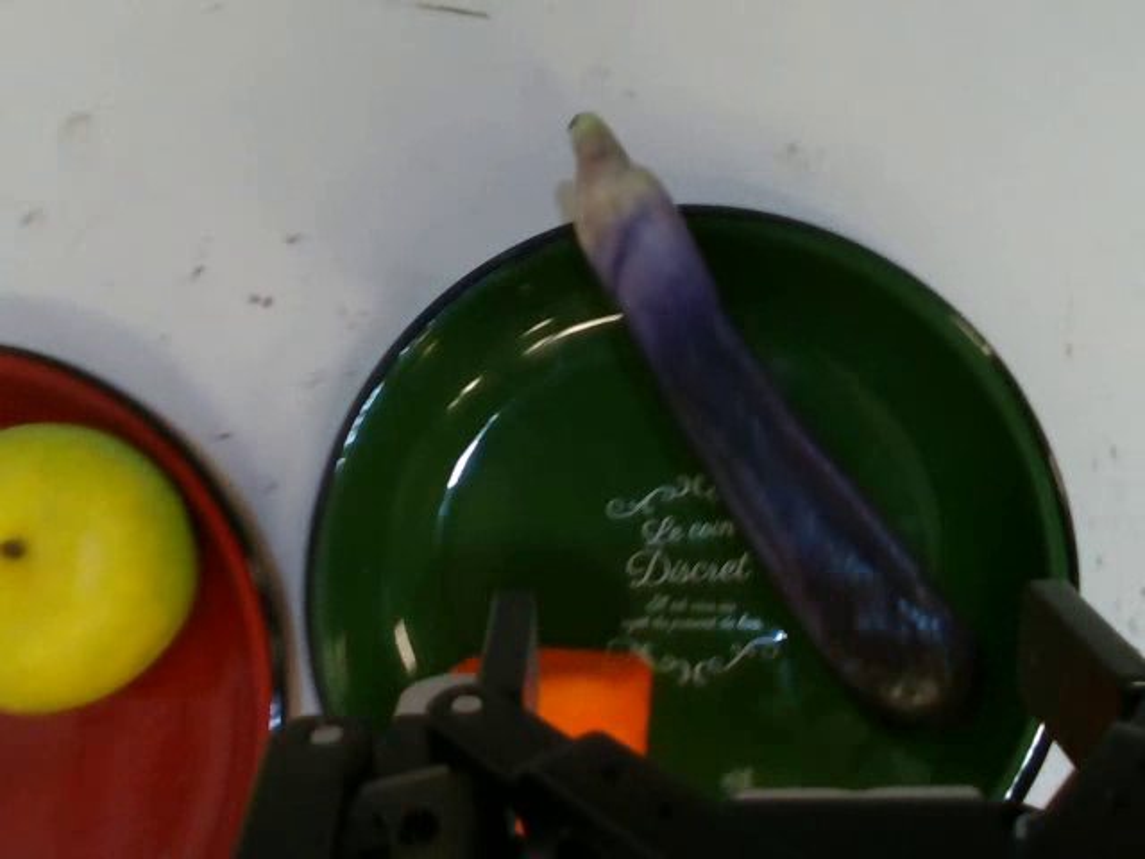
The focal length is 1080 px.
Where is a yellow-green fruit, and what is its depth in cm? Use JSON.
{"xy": [79, 564], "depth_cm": 30.6}
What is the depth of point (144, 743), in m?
0.350
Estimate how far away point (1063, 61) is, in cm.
36.7
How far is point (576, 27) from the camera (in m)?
0.386
